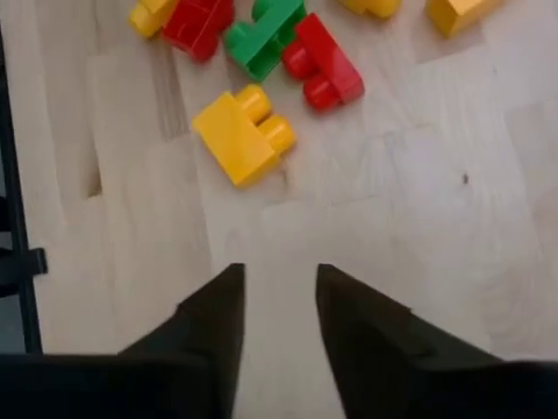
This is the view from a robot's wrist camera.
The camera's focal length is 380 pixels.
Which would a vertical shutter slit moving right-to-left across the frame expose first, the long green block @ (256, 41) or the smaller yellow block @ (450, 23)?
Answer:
the smaller yellow block
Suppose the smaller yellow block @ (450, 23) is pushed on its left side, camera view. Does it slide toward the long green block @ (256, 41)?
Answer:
no
